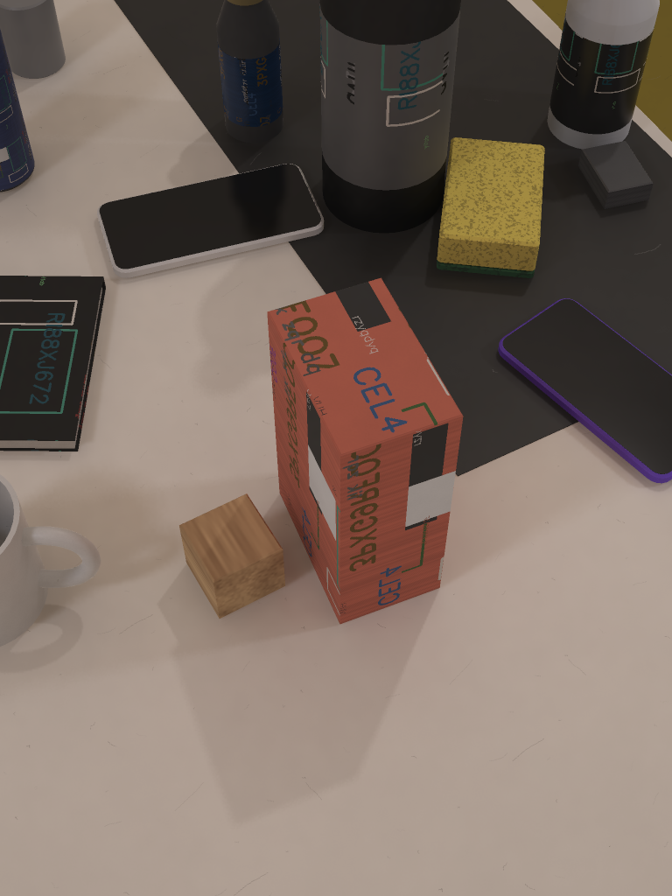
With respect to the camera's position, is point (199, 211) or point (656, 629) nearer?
point (656, 629)

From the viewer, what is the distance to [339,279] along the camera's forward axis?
83.1cm

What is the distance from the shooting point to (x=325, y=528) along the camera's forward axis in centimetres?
63.1

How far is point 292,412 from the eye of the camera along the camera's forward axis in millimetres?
616

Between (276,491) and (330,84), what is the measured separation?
267mm

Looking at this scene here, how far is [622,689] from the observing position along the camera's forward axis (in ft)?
2.141

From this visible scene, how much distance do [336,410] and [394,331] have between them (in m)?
0.057

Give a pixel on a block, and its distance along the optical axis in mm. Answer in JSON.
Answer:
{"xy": [233, 555], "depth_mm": 654}

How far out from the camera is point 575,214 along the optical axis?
0.869 m

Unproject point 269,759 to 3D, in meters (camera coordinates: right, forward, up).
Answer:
(-0.035, 0.630, -0.162)

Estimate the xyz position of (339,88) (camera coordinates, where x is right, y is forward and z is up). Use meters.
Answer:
(0.003, 0.775, 0.229)

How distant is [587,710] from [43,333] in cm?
41.4

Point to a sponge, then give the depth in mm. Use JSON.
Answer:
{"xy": [492, 208], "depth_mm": 825}

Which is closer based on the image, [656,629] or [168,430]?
[656,629]

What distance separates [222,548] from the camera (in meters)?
0.656

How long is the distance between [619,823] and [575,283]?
37.4 centimetres

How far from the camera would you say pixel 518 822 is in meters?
0.610

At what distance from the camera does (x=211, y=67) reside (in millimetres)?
970

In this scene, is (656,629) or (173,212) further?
(173,212)
